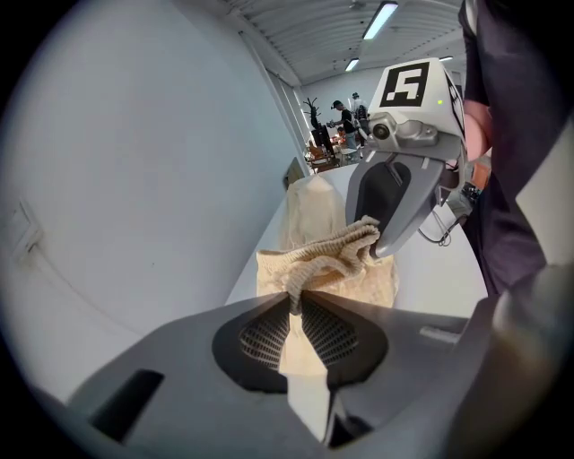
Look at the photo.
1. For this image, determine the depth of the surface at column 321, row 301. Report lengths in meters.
Roughly 0.087 meters from the viewpoint.
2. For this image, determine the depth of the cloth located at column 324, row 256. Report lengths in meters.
Roughly 0.125 meters from the viewpoint.
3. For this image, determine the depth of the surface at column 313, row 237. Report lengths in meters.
Roughly 0.379 meters from the viewpoint.
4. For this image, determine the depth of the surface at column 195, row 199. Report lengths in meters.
Roughly 0.377 meters from the viewpoint.
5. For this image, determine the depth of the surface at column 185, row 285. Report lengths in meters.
Roughly 0.304 meters from the viewpoint.
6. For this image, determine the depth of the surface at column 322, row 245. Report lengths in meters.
Roughly 0.128 meters from the viewpoint.
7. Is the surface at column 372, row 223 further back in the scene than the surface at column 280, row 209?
No.
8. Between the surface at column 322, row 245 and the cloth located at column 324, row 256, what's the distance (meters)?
Looks like 0.011 meters.
